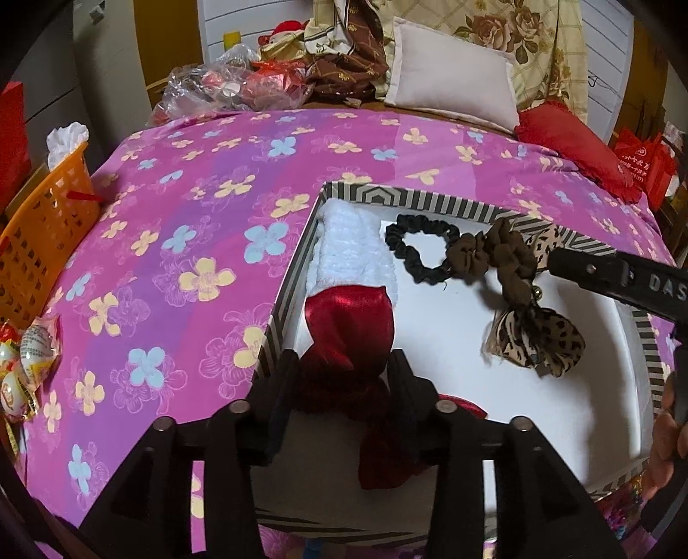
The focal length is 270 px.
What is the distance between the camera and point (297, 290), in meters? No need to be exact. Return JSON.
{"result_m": 0.16}

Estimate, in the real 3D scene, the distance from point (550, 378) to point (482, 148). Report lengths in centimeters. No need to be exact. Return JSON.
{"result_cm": 36}

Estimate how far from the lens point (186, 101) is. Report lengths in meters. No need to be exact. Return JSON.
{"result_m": 0.43}

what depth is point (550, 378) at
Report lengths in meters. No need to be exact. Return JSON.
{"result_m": 0.14}

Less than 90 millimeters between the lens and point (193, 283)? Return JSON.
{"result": false}

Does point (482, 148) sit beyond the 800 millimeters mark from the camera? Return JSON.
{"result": false}

